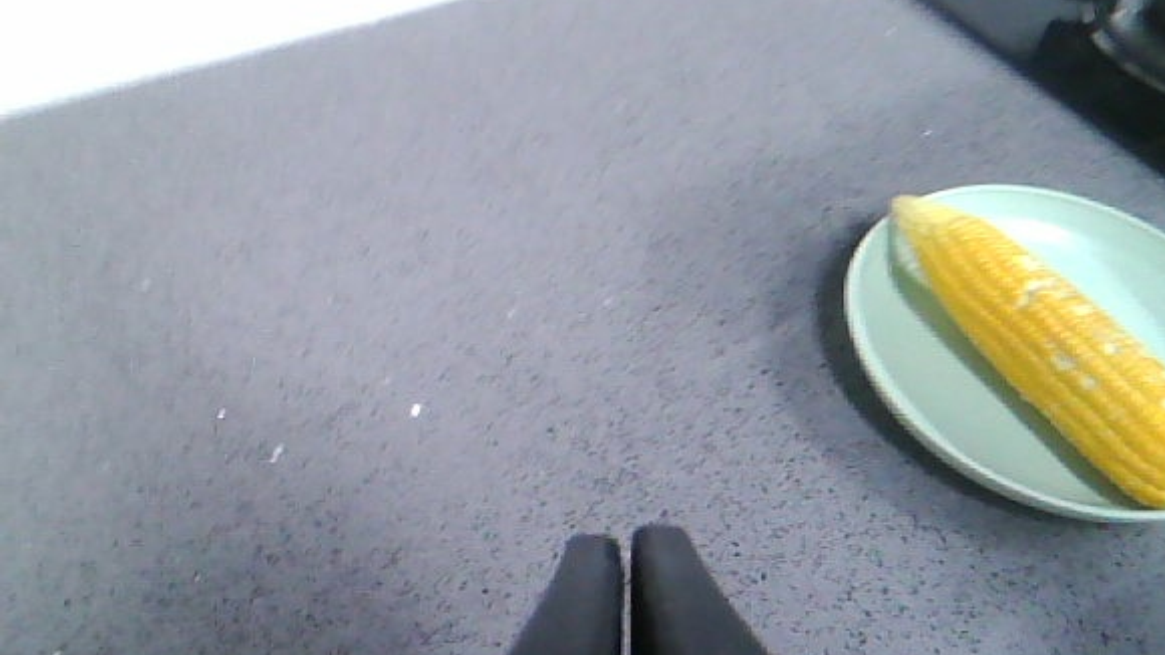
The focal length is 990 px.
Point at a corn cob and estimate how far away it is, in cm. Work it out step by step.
Location: (1149, 430)
Opposite edges: (1013, 386), (1089, 300)
Size in pixels = √((1089 − 1013)² + (386 − 300)²) = 115 px
True size ≈ 4.8 cm
Depth = focal length × true size / size in pixels = 990 × 4.8 / 115 = 41.3 cm
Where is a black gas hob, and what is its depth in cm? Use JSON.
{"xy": [1145, 13], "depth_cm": 66.0}
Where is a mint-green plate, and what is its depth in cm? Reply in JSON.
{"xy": [1149, 280], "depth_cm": 50.3}
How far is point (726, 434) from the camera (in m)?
0.432
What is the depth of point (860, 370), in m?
0.461
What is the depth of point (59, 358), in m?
0.427
